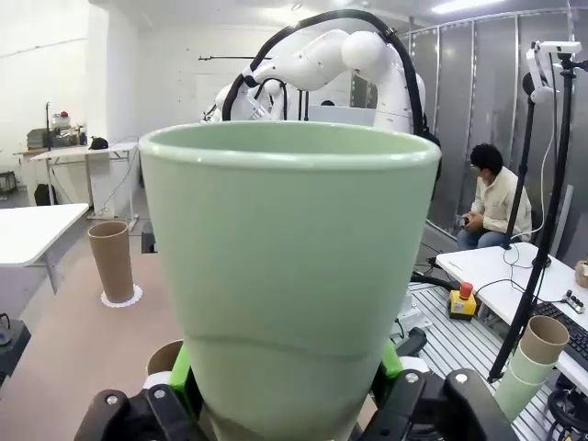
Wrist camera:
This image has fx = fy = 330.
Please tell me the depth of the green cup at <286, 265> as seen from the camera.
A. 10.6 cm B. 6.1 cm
B. 6.1 cm
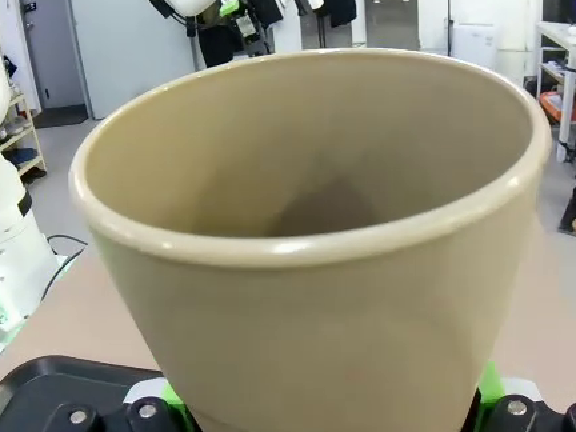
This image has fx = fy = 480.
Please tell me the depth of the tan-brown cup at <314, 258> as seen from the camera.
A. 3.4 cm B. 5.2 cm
B. 5.2 cm
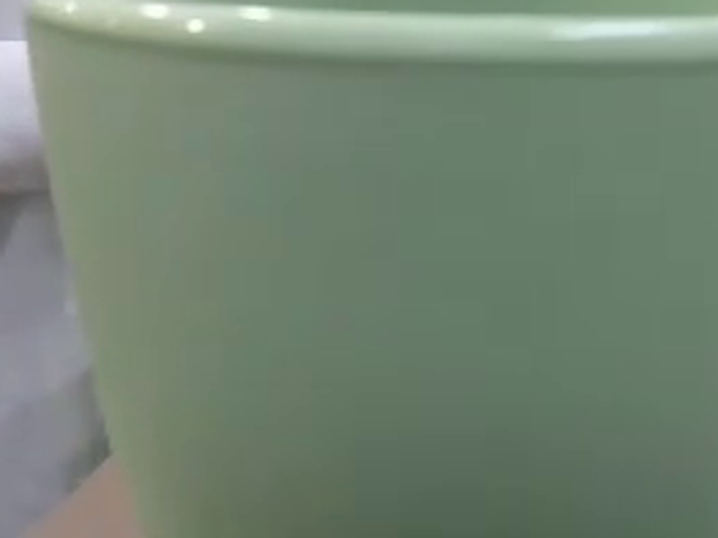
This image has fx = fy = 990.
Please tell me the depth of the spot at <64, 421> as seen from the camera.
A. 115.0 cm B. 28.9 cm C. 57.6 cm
C. 57.6 cm
